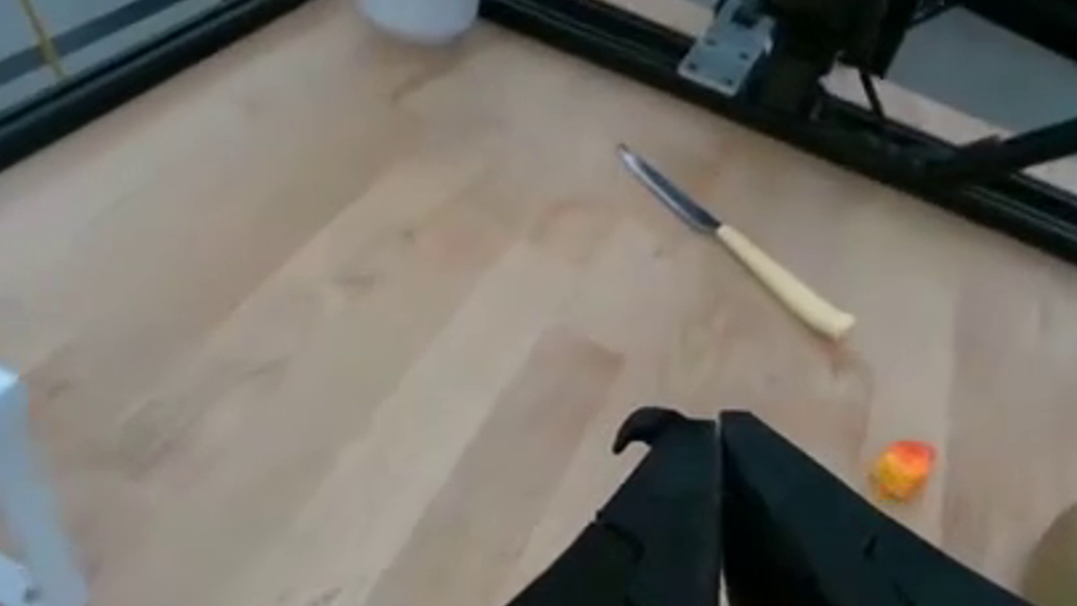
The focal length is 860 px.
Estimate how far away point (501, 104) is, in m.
0.624
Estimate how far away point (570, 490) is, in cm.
40.9
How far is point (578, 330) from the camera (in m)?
0.484
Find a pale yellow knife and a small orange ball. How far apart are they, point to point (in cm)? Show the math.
Pale yellow knife: at (823, 317), depth ≈ 52.9 cm
Small orange ball: at (905, 463), depth ≈ 44.5 cm
Difference across the image ≈ 7.7 cm
Depth difference = 52.9 - 44.5 = 8.4 cm
Total distance = √(difference across the image² + depth difference²) = √(7.7² + 8.4²) = 11.4 cm
